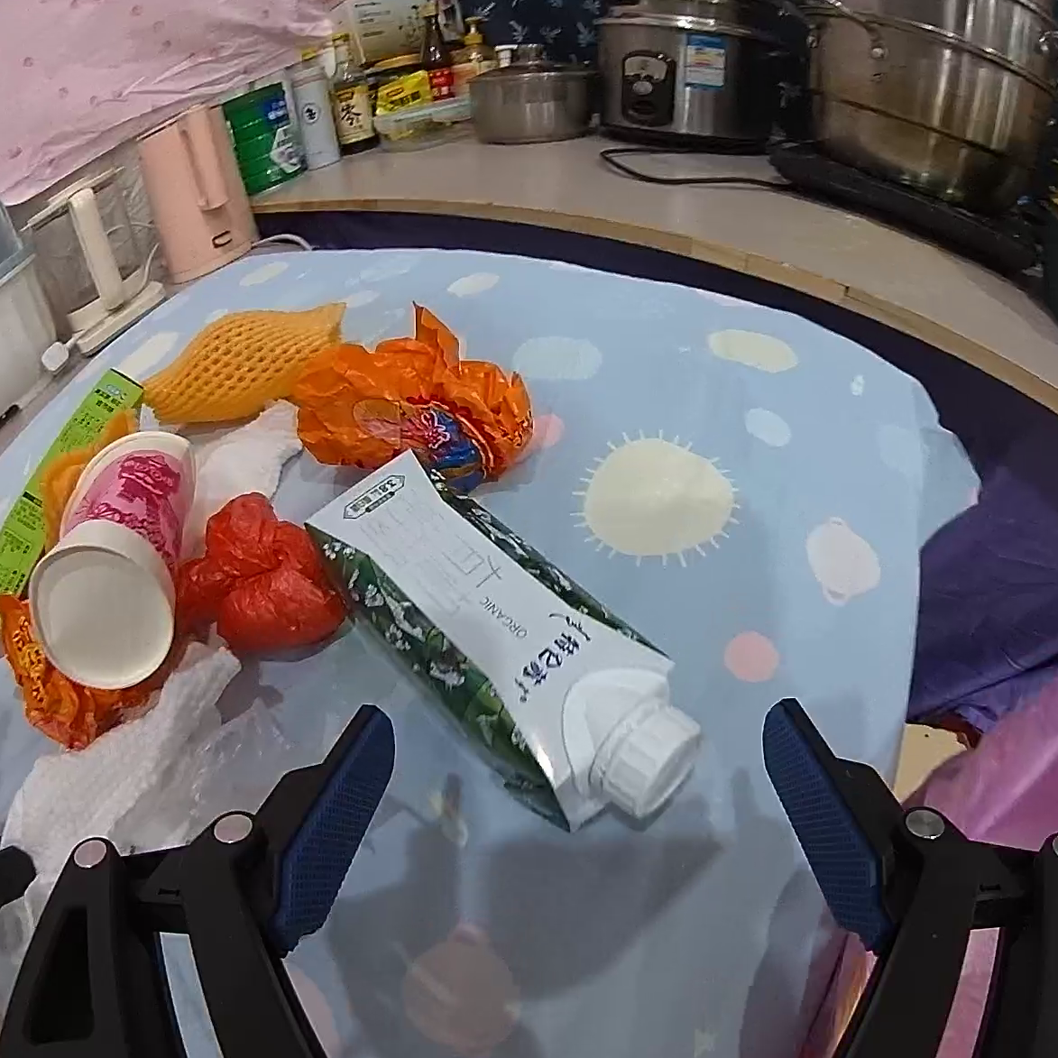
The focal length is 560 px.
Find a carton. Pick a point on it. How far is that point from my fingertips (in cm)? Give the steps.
Where the fingertips would meet: at (585, 721), depth: about 12.9 cm
Carton: at (488, 639), depth: about 13.9 cm
Forward = object depth - fingertip depth = 13.9 - 12.9 = 1.0 cm
Right of the fingertips: about -2.4 cm
Down from the fingertips: about -1.9 cm
Straight-line distance = sqrt(forward^2 + right^2 + down^2) = sqrt(1.0^2 + (-2.4)^2 + (-1.9)^2) = 3.2 cm
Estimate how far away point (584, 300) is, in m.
0.33
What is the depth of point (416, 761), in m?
0.16
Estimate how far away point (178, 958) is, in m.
0.11
